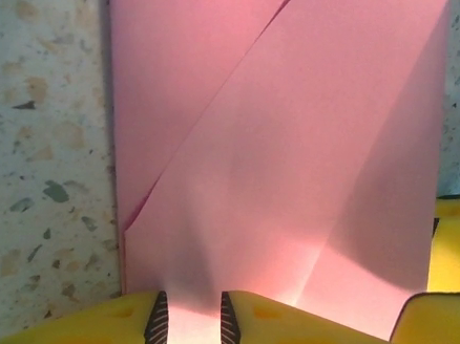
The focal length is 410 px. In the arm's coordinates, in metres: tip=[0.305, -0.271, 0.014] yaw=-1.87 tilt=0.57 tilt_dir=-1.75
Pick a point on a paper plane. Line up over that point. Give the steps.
Paper plane: at (292, 117)
Spot straight below the gripper: (187, 302)
Error right in the image ≈ 0.025 m
Error up in the image ≈ 0.041 m
Image right, in the arm's axes = (cos(yaw), sin(yaw)) = (cos(-1.87), sin(-1.87)) = (-0.295, -0.956)
Image up, in the arm's axes = (-sin(yaw), cos(yaw)) = (0.956, -0.295)
Move = error right × image right + error up × image up = 0.025 × (-0.295, -0.956) + 0.041 × (0.956, -0.295) = (0.032, -0.036) m
Goal = tip + move = (0.305, -0.271) + (0.032, -0.036) = (0.337, -0.307) m
Length of the move = √(0.032² + (-0.036)²) = 0.048 m
Lined up to begin with (within 0.02 m)? 0.048 ≥ 0.02, so no
